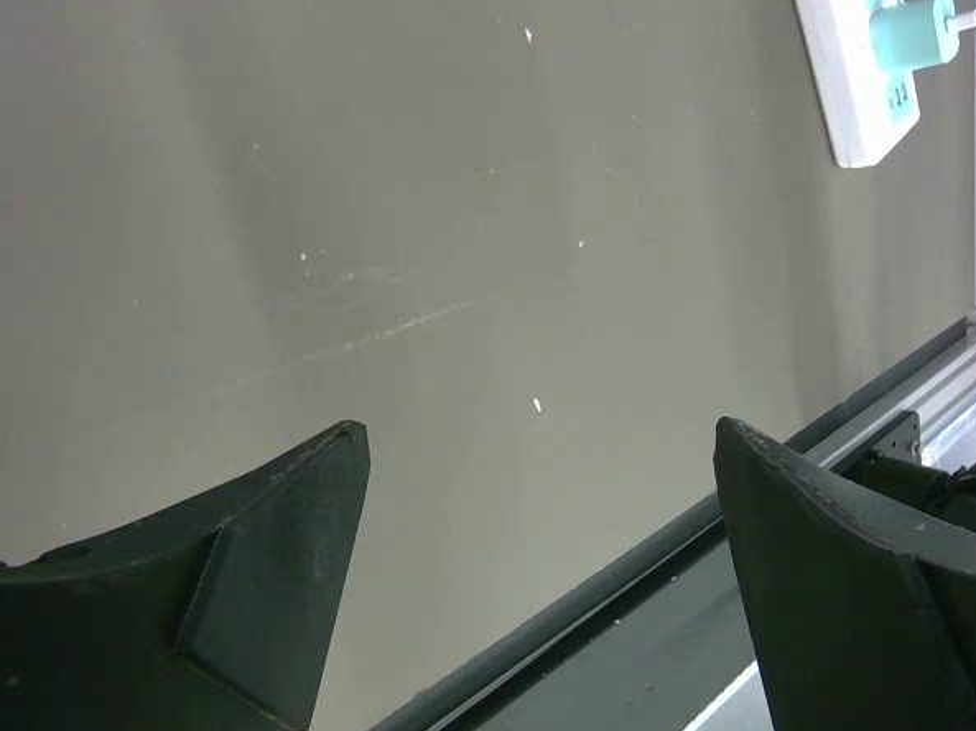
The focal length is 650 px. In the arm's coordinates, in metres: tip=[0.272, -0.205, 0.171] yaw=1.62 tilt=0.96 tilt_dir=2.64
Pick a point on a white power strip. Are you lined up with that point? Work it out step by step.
White power strip: pixel (868, 104)
Spot straight below the gripper: (323, 371)
Offset right in the picture ~ 0.372 m
Offset up in the picture ~ 0.164 m
Picture right, in the arm's axes = (cos(yaw), sin(yaw)) = (cos(1.62), sin(1.62)) = (-0.049, 0.999)
Picture up, in the arm's axes = (-sin(yaw), cos(yaw)) = (-0.999, -0.049)
Move = offset right * picture right + offset up * picture up = 0.372 * (-0.049, 0.999) + 0.164 * (-0.999, -0.049) = (-0.182, 0.364) m
New position = tip + move = (0.272, -0.205) + (-0.182, 0.364) = (0.090, 0.159) m
Length of the move = sqrt((-0.182)**2 + 0.364**2) = 0.407 m
Lined up (within 0.02 m)? 0.407 >= 0.02, so no
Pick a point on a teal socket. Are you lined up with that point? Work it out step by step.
Teal socket: pixel (912, 38)
Spot straight below the gripper: (323, 371)
Offset right in the picture ~ 0.370 m
Offset up in the picture ~ 0.199 m
Picture right, in the arm's axes = (cos(yaw), sin(yaw)) = (cos(1.62), sin(1.62)) = (-0.049, 0.999)
Picture up, in the arm's axes = (-sin(yaw), cos(yaw)) = (-0.999, -0.049)
Move = offset right * picture right + offset up * picture up = 0.370 * (-0.049, 0.999) + 0.199 * (-0.999, -0.049) = (-0.217, 0.360) m
New position = tip + move = (0.272, -0.205) + (-0.217, 0.360) = (0.055, 0.155) m
Length of the move = sqrt((-0.217)**2 + 0.360**2) = 0.420 m
Lined up (within 0.02 m)? 0.420 >= 0.02, so no
